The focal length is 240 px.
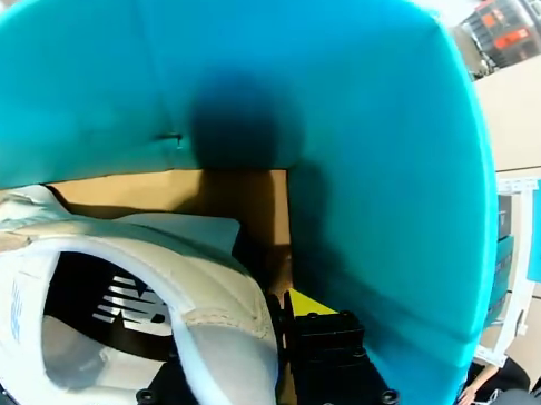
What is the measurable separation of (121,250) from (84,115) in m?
0.052

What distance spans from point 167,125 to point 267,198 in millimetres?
90

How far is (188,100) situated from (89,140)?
2.21 inches

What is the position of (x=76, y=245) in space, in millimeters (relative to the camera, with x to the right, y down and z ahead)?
(-73, 16, 65)

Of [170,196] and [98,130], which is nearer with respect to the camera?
[98,130]

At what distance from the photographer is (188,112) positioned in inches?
3.05

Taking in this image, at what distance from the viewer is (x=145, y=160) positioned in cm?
11.8

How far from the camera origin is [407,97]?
0.166 ft

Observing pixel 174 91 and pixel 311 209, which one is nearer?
pixel 174 91

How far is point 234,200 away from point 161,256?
89 mm

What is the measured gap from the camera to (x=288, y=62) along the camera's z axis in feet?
0.181

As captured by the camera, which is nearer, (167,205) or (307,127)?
(307,127)

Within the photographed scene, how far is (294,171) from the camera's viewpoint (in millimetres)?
142

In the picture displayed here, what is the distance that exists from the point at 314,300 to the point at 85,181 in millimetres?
176

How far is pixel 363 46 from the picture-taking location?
0.046 metres

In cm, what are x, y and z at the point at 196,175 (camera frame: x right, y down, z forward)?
(-4.9, -1.8, 14.8)

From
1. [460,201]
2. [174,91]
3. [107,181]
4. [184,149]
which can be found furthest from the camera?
[107,181]

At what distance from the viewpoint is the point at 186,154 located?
11.8cm

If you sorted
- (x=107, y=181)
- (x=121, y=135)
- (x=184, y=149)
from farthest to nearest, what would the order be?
(x=107, y=181)
(x=184, y=149)
(x=121, y=135)

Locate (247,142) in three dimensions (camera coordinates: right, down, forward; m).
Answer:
(-0.011, -0.029, 0.111)

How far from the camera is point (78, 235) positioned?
2.58 inches

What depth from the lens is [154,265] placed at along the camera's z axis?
0.213ft

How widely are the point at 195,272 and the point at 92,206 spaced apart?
0.392 feet
